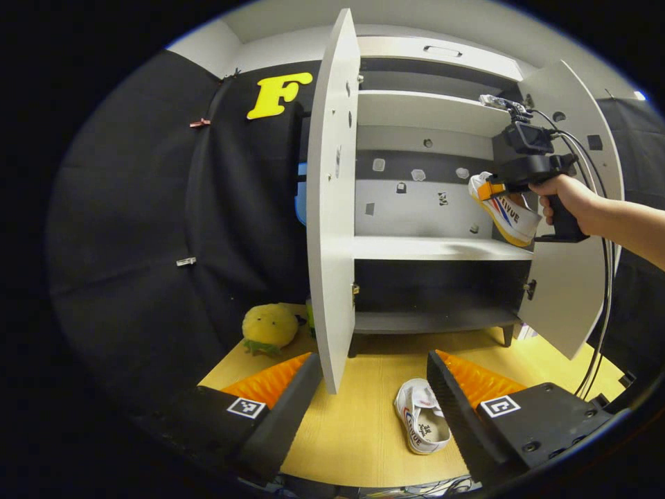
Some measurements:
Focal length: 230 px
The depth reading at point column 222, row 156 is 82.8 centimeters.
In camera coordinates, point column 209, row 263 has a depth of 89.0 centimeters.
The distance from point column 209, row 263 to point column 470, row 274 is 107.4 centimeters.
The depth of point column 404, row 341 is 56.6 centimeters.
